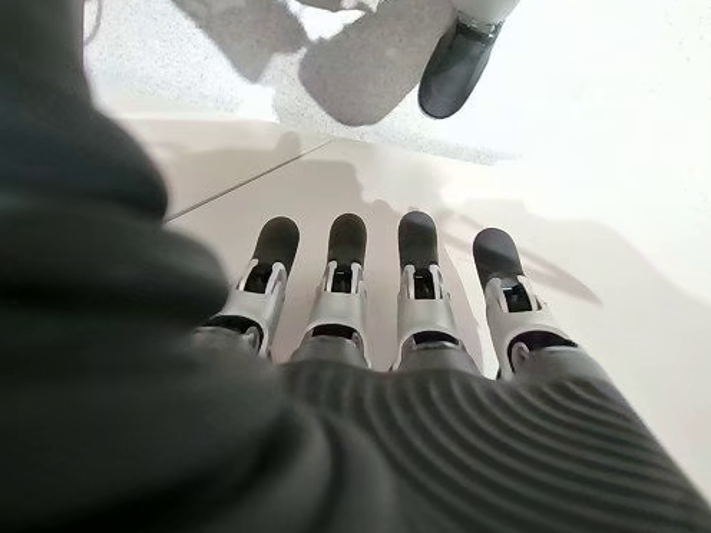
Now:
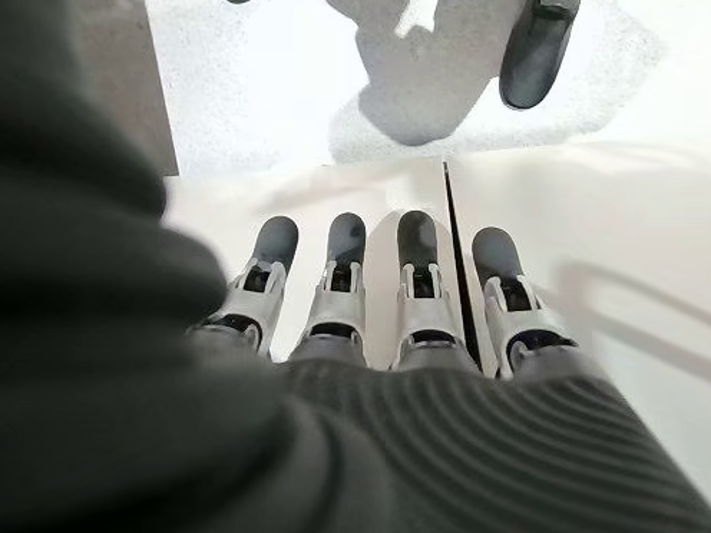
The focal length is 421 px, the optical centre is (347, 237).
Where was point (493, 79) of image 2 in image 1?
[415, 81]
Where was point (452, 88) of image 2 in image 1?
[375, 77]
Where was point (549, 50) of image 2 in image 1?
[466, 68]
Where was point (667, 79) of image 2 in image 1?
[566, 127]
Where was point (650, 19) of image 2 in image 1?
[565, 67]
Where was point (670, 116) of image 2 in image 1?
[560, 162]
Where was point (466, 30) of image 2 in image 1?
[400, 26]
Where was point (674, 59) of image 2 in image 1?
[577, 111]
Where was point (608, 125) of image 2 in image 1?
[506, 155]
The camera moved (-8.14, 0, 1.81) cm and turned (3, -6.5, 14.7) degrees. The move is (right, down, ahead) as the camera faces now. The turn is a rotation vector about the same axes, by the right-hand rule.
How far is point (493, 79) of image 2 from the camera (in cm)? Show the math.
In image 1: (415, 81)
Lens distortion: small
With the camera's turn undone = (415, 81) rotated by (-3, 6.5, -14.7) degrees = (423, 85)
Disparity in x = 423 − 493 = -70 px
Pixels from centre = 423 − 347 = 76 px
Depth = (focal length × move right − pixels from centre × move ahead) ÷ disparity = (421 × (-8.14) − 76 × 1.81) ÷ (-70) = (-3426.94 − 137.56) ÷ (-70) = -3564.5 ÷ (-70) = 50.9 cm
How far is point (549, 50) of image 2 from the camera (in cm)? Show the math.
In image 1: (466, 68)
Lens distortion: small
With the camera's turn undone = (466, 68) rotated by (-3, 6.5, -14.7) degrees = (470, 57)
Disparity in x = 470 − 549 = -79 px
Pixels from centre = 470 − 347 = 123 px
Depth = (focal length × move right − pixels from centre × move ahead) ÷ disparity = (421 × (-8.14) − 123 × 1.81) ÷ (-79) = (-3426.94 − 222.63) ÷ (-79) = -3649.57 ÷ (-79) = 46.2 cm
